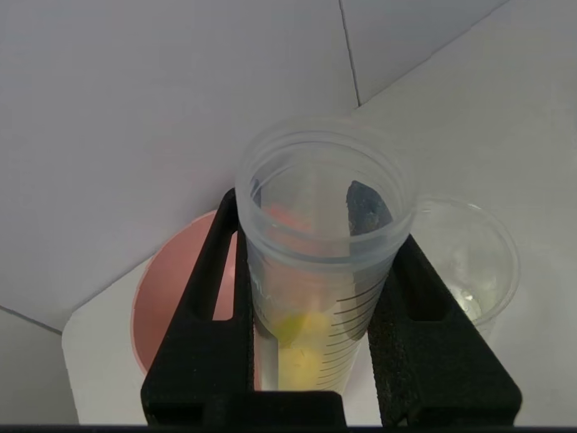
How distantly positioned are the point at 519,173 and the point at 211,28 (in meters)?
0.281

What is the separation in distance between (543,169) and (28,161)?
0.410 metres

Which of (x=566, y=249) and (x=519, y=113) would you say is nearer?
(x=566, y=249)

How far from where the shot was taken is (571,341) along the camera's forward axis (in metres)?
0.280

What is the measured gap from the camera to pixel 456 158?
1.237ft

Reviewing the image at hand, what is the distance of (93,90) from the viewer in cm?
27.5

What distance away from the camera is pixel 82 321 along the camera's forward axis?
39.6 cm

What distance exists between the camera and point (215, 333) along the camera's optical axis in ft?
0.247

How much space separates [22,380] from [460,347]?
0.506m

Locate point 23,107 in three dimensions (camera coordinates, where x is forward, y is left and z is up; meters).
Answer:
(0.257, 0.177, 0.073)

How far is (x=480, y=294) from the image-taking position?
1.018ft

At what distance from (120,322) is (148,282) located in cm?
10.9

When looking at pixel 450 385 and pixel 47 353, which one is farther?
pixel 47 353

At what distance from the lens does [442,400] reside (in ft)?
0.211

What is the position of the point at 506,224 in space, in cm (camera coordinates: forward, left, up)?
(33.2, -17.5, -0.6)

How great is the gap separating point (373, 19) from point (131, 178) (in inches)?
10.43

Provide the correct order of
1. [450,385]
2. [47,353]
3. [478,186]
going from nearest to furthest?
[450,385]
[478,186]
[47,353]

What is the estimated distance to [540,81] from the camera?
395 millimetres

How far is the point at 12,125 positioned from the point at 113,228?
12.9cm

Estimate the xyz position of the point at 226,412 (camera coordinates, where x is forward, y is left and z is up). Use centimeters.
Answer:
(6.1, 1.0, -3.0)

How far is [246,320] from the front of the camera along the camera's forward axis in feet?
0.260

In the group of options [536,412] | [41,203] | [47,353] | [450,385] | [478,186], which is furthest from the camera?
[47,353]

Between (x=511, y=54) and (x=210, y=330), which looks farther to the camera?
(x=511, y=54)
